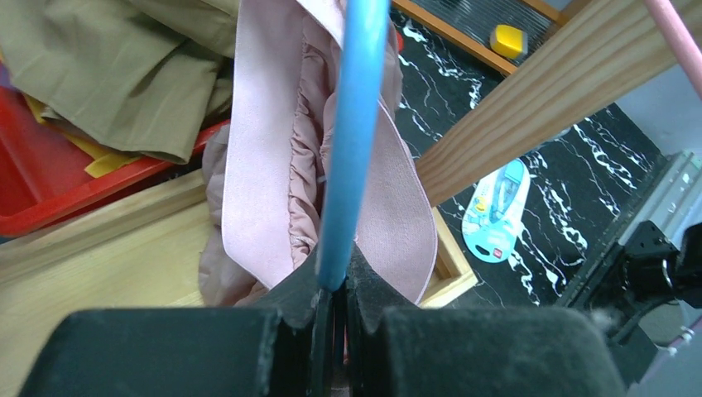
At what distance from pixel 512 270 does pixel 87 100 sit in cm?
49.7

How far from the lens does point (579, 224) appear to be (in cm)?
51.5

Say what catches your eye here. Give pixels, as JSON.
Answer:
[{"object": "blue hanger", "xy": [352, 124]}]

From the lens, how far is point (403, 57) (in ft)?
1.711

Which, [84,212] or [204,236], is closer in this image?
[84,212]

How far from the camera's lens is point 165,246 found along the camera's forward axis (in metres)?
0.361

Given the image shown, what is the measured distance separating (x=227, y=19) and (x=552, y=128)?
0.816 ft

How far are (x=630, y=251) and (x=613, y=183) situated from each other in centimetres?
10.9

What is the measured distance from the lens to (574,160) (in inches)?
21.67

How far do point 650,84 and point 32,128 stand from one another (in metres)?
0.866

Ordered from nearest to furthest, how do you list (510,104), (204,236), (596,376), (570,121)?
(596,376) < (570,121) < (510,104) < (204,236)

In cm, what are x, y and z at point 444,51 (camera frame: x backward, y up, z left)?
(-54.5, 23.0, -15.3)

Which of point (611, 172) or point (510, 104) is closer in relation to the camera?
point (510, 104)

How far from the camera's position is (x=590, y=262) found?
50.0cm

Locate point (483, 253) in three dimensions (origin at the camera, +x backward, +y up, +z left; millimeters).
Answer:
(-457, -66, -178)

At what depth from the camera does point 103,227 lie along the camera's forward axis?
323 millimetres

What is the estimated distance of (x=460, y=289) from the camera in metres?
0.381

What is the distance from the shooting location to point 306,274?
0.336 ft
